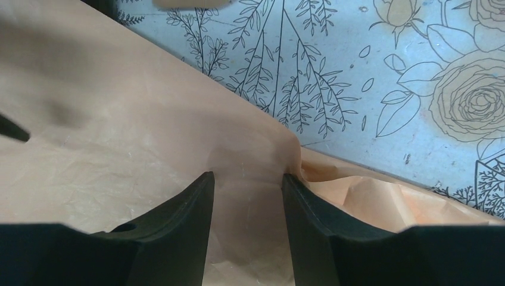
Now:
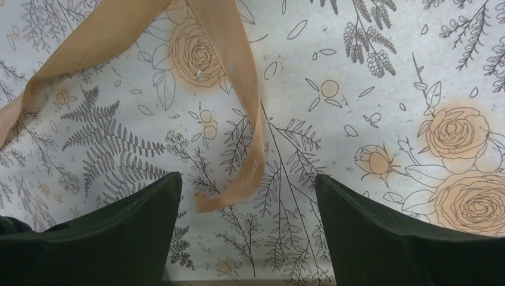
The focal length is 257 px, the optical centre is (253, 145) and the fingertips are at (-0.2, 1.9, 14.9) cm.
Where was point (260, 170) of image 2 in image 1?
out of view
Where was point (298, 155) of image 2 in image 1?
out of view
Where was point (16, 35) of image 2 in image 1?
out of view
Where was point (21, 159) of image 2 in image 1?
out of view
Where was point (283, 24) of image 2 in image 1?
out of view
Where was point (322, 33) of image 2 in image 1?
out of view
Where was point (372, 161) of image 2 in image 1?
[394, 4]
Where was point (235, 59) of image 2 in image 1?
out of view
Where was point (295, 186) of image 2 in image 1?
[289, 15]
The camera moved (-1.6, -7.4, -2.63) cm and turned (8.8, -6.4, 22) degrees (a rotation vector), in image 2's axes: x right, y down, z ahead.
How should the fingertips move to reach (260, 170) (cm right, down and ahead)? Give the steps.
Same point in image 1: out of view, so can't triangulate
Depth ≈ 16.1 cm
Right of the camera = (x - centre x) · depth / focal length = (260 - 253) · 16.1 / 257 = 0.4 cm
Down from the camera = (y - centre y) · depth / focal length = (170 - 145) · 16.1 / 257 = 1.6 cm
Offset = (right, down, depth) - fingertips = (0.4, 1.6, 16.1) - (-0.2, 1.9, 14.9) = (0.6, -0.3, 1.2) cm
Would the fingertips close on that exact spot? maybe
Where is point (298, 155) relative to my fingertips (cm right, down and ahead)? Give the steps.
Same point in image 1: out of view, so can't triangulate
Depth ≈ 15.2 cm
Right of the camera = (x - centre x) · depth / focal length = (298 - 253) · 15.2 / 257 = 2.7 cm
Down from the camera = (y - centre y) · depth / focal length = (155 - 145) · 15.2 / 257 = 0.6 cm
Offset = (right, down, depth) - fingertips = (2.7, 0.6, 15.2) - (-0.2, 1.9, 14.9) = (2.9, -1.3, 0.3) cm
Would the fingertips close on that exact spot? maybe
